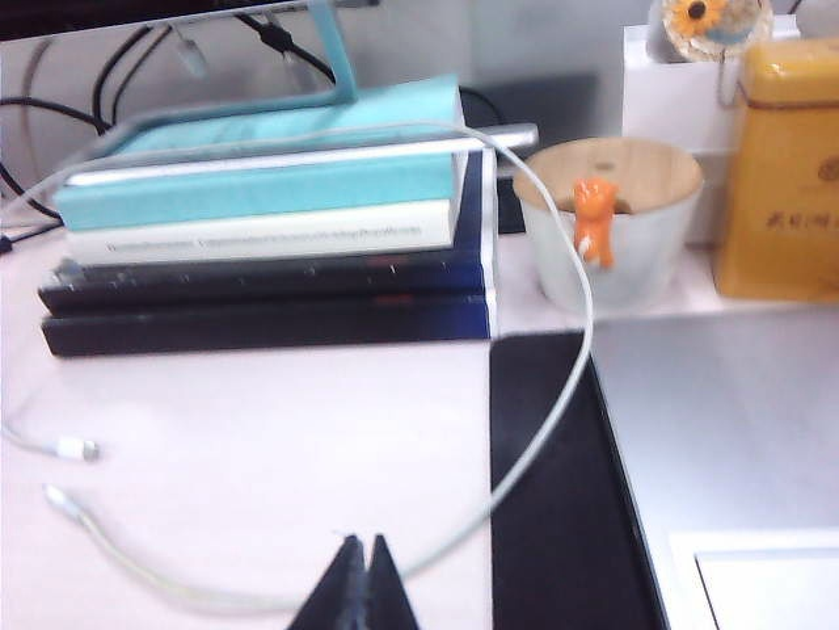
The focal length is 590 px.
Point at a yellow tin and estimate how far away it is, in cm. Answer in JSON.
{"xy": [779, 252], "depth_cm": 34.7}
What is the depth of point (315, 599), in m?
0.080
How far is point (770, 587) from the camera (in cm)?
20.6
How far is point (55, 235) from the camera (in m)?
0.581
